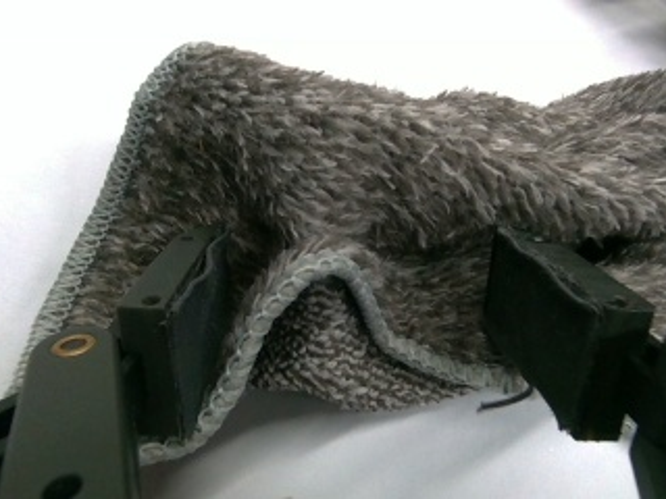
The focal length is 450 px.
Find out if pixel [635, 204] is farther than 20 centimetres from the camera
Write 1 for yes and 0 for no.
0
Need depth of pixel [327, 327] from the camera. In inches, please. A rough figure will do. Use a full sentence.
Pixel [327, 327] appears at a camera distance of 4 inches.
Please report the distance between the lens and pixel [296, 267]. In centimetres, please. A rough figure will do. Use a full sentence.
From the lens, pixel [296, 267] is about 9 centimetres away.
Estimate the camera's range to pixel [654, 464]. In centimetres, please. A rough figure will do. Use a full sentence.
From the viewpoint of this photo, pixel [654, 464] is 7 centimetres away.
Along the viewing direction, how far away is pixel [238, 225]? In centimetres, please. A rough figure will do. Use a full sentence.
Seen from the camera, pixel [238, 225] lies at a depth of 11 centimetres.
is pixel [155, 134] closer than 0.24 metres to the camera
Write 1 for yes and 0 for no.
1
